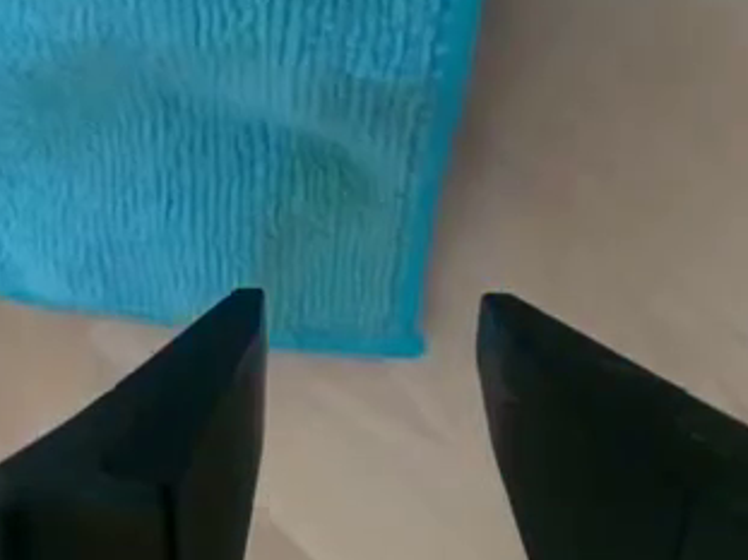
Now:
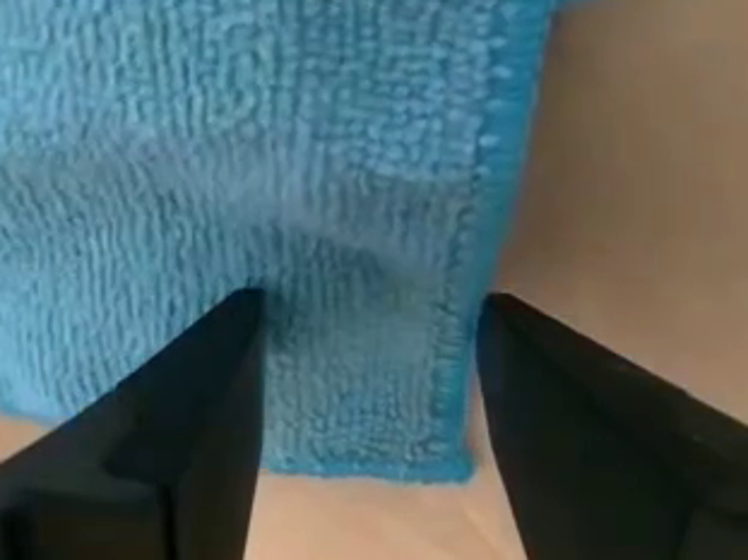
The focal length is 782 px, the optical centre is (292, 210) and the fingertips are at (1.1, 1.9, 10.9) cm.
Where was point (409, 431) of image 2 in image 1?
[370, 313]
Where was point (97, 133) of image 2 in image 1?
[115, 44]
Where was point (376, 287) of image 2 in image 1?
[348, 178]
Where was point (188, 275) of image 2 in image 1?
[185, 170]
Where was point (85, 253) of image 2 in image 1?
[97, 150]
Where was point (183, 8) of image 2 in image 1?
out of view
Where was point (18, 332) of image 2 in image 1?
[33, 224]
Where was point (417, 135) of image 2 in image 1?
[384, 45]
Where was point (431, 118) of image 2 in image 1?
[396, 31]
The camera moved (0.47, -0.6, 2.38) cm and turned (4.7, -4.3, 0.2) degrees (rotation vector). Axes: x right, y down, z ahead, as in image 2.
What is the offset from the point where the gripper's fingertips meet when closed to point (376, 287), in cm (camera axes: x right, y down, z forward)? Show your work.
Same point in image 1: (348, 178)
Lens distortion: small
Without the rotation = (348, 178) rotated by (-4.7, 4.3, -0.2) degrees = (407, 242)
Parallax in y = 242 - 287 = -45 px
Pixels from centre = 242 - 210 = 32 px
Depth = (focal length * move down - pixels from centre * move ahead) / parallax = (782 * (-0.6) - 32 * 2.38) / (-45) = (-469.2 - 76.16) / (-45) = -545.36 / (-45) = 12.1 cm
Right of the camera = (x - centre x) * depth / focal length = (376 - 292) * 12.1 / 782 = 1.3 cm
Down from the camera = (y - centre y) * depth / focal length = (287 - 210) * 12.1 / 782 = 1.2 cm
From the fingertips = (right, down, depth) - fingertips = (1.3, 1.2, 12.1) - (1.1, 1.9, 10.9) = (0.2, -0.7, 1.2) cm
Between the fingers? maybe
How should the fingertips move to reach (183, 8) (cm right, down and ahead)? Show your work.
Same point in image 1: out of view, so can't triangulate
Depth: about 10.1 cm
Right of the camera = (x - centre x) * depth / focal length = (183 - 292) * 10.1 / 782 = -1.4 cm
Down from the camera = (y - centre y) * depth / focal length = (8 - 210) * 10.1 / 782 = -2.6 cm
From the fingertips = (right, down, depth) - fingertips = (-1.4, -2.6, 10.1) - (1.1, 1.9, 10.9) = (-2.5, -4.5, -0.8) cm
Between the fingers? no
